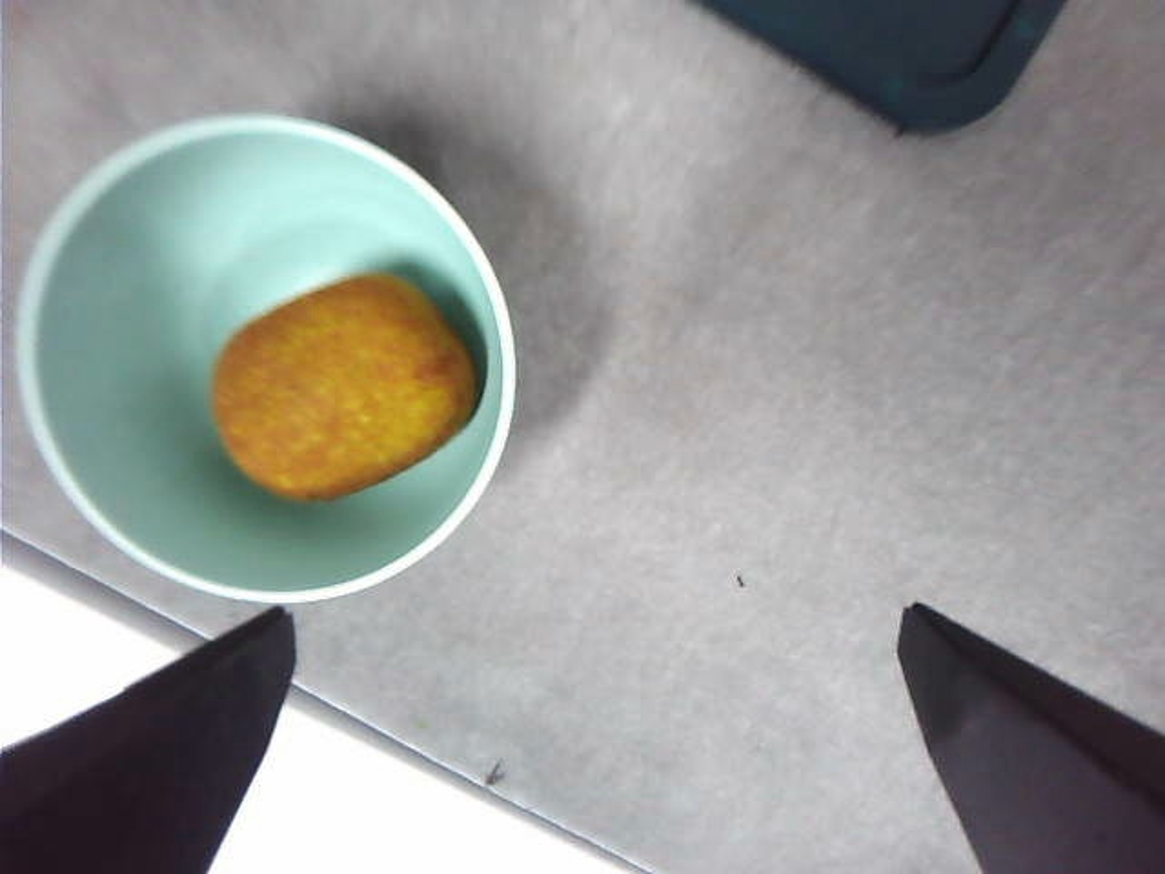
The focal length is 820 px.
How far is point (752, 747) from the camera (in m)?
0.283
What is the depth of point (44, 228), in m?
0.252
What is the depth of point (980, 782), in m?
0.101
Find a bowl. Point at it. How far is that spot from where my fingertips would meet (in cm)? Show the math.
Where the fingertips would meet: pixel (603, 631), depth ≈ 12.3 cm
Bowl: pixel (110, 274), depth ≈ 21.8 cm
Ahead = object depth − fingertip depth = 21.8 − 12.3 = 9.5 cm
Right of the fingertips ≈ -13.0 cm
Down from the fingertips ≈ -7.2 cm
Distance = √(ahead² + right² + down²) = √(9.5² + (-13.0)² + (-7.2)²) = 17.6 cm
